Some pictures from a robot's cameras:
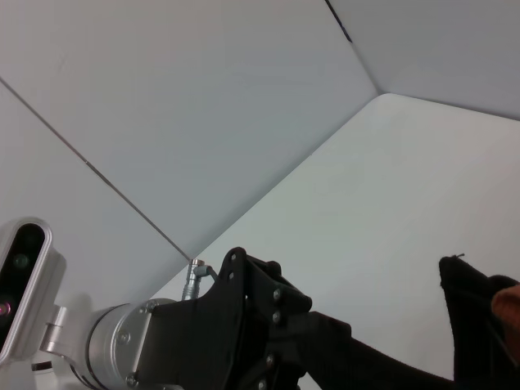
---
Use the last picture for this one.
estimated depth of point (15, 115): 62 cm
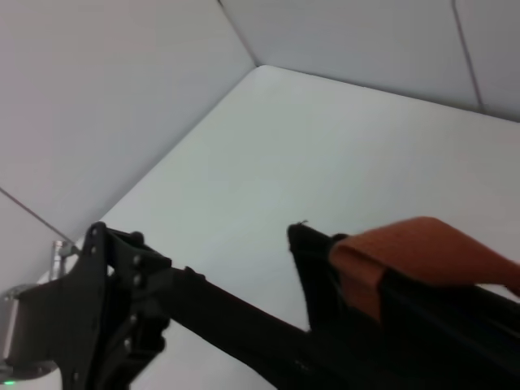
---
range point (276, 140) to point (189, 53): 22 cm
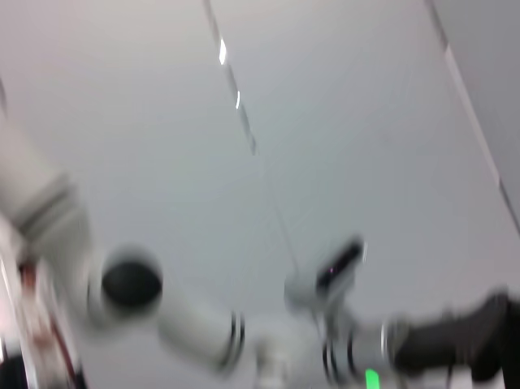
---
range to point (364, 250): 87 cm
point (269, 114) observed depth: 90 cm
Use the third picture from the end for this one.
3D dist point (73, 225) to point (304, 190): 32 cm
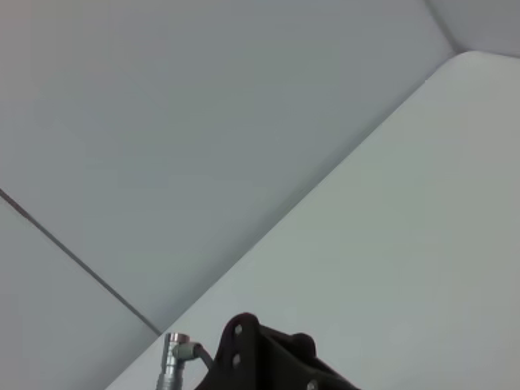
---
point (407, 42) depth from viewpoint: 78 cm
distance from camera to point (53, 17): 65 cm
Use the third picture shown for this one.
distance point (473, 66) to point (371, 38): 19 cm
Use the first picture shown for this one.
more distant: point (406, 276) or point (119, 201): point (119, 201)
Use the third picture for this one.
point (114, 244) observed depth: 85 cm
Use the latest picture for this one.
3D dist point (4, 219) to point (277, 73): 27 cm
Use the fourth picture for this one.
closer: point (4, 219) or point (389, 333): point (389, 333)
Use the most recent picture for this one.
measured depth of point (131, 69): 69 cm
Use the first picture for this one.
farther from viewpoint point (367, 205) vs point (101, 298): point (101, 298)
